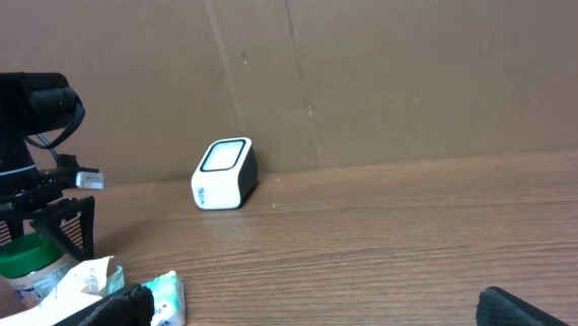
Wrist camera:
Question: Report fingertip-to-green-lidded jar range.
Answer: 43.3 centimeters.

